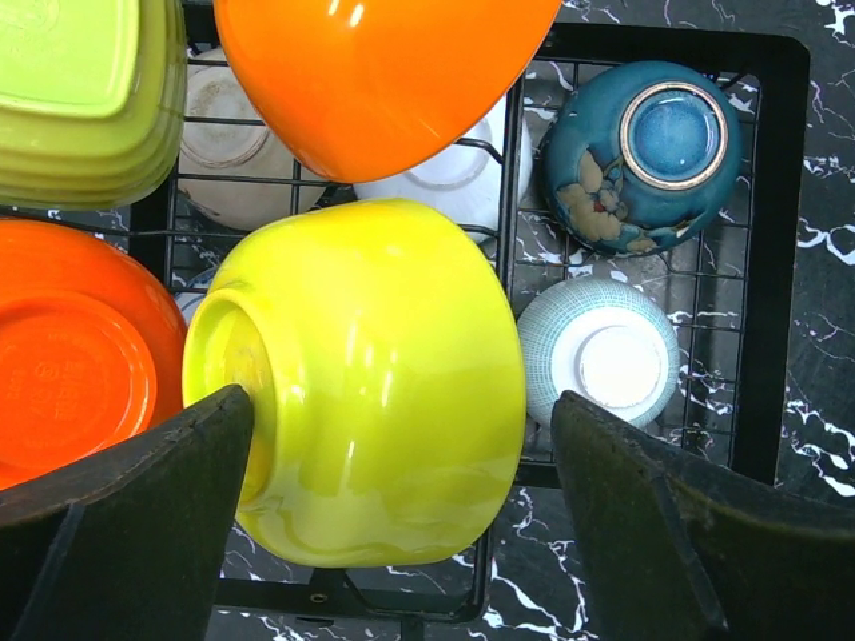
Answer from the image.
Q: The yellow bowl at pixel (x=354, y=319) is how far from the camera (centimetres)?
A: 13.0 cm.
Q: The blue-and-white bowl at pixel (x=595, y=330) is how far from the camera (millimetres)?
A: 343 mm.
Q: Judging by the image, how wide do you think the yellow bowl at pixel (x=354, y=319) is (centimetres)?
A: 9.0 cm.
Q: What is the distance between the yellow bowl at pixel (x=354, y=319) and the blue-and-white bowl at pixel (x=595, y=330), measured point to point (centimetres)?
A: 24.7 cm.
